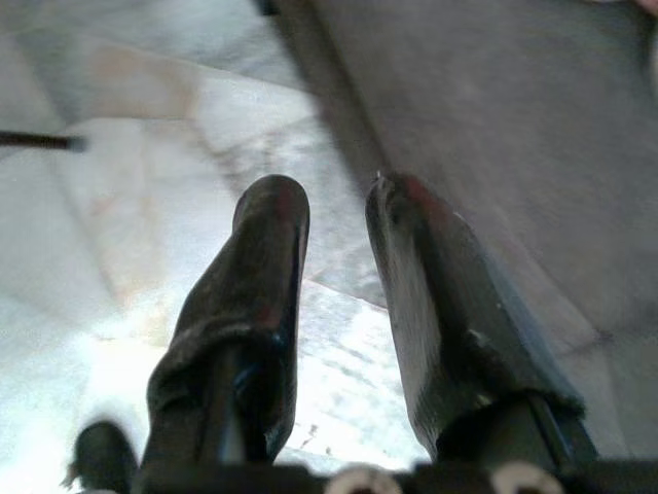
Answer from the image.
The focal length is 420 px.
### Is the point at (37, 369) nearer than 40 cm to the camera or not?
No.

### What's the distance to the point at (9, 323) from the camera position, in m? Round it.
Close to 0.59 m.

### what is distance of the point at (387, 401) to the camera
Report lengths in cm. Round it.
77 cm.

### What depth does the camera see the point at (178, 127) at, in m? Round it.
0.75 m, roughly.

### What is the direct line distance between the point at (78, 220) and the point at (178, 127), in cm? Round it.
About 23 cm, straight-line.

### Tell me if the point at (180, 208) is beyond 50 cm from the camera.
Yes.

